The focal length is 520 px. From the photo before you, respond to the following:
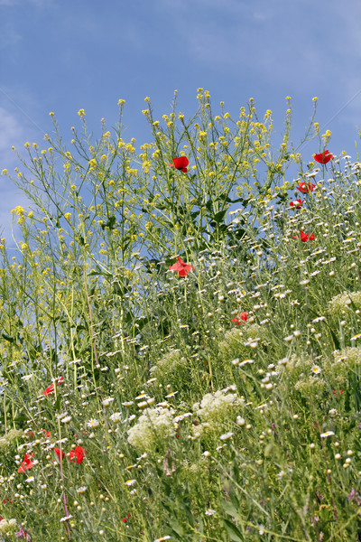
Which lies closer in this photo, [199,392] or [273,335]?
[273,335]

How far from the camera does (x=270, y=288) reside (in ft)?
11.2

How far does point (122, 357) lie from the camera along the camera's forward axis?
3479 millimetres

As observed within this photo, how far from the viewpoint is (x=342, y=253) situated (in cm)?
360

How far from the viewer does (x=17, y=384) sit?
4527 mm

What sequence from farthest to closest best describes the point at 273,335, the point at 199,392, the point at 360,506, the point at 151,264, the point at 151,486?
the point at 151,264, the point at 199,392, the point at 273,335, the point at 151,486, the point at 360,506

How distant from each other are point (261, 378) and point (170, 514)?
3.42ft

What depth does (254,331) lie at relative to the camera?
2.61 m

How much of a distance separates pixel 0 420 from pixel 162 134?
3037 millimetres

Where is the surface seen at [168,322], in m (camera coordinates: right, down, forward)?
(-0.10, 0.40, 4.05)

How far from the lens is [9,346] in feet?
16.4

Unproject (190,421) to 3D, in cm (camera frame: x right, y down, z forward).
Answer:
(5, 76, 261)

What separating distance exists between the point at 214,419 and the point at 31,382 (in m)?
2.89

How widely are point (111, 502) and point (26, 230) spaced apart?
303 centimetres

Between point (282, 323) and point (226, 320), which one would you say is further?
point (226, 320)

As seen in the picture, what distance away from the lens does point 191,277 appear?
4.10 m

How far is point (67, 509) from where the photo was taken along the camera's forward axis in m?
2.54

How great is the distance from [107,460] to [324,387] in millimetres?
1018

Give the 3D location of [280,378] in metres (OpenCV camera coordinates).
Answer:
(0.37, 0.40, 1.91)

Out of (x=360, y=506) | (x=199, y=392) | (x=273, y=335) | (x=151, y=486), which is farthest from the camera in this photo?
(x=199, y=392)

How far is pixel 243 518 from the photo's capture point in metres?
1.66

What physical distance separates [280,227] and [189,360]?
80.6 inches

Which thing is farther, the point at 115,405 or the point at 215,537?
the point at 115,405
